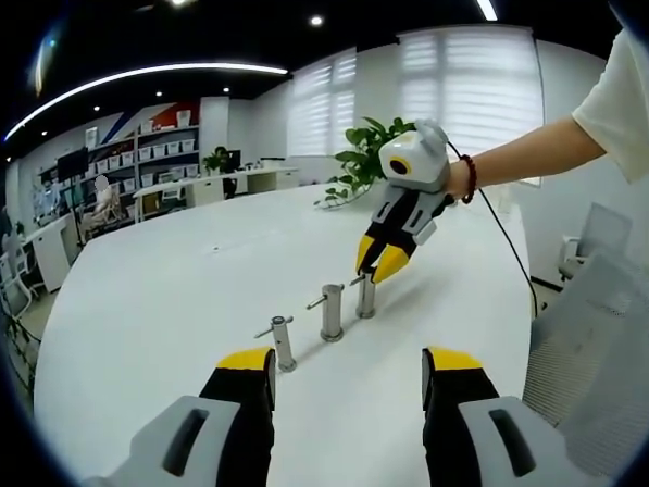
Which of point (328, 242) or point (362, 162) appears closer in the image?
point (328, 242)

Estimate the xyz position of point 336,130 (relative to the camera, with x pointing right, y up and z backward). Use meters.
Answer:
(0.151, 1.674, -3.139)

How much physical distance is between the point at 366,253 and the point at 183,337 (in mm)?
255

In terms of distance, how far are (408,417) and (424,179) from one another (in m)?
0.242

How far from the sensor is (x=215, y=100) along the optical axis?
13.648 ft

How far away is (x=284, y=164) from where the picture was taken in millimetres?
4162

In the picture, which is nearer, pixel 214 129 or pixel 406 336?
pixel 406 336

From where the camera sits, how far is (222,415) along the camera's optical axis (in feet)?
0.162

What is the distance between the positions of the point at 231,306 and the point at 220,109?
5.648m

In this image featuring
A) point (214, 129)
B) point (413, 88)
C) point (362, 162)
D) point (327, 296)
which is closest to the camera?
point (327, 296)

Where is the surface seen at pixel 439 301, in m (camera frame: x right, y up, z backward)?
(0.167, -0.085, -0.298)

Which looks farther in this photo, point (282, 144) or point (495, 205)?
point (282, 144)

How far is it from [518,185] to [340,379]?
7.946 feet

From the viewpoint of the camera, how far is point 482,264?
0.401 m

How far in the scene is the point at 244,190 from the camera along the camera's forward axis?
430.7 centimetres

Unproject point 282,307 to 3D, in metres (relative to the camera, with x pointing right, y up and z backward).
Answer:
(-0.058, -0.085, -0.301)

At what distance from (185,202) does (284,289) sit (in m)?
4.396

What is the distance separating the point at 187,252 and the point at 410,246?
47.3 cm

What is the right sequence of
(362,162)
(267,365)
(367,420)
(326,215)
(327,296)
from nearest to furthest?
1. (267,365)
2. (367,420)
3. (327,296)
4. (326,215)
5. (362,162)

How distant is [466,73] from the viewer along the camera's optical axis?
1.570 meters

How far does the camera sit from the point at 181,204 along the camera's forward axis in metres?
3.756

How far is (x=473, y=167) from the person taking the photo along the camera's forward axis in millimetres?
242

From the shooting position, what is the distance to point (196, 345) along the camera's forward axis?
224mm
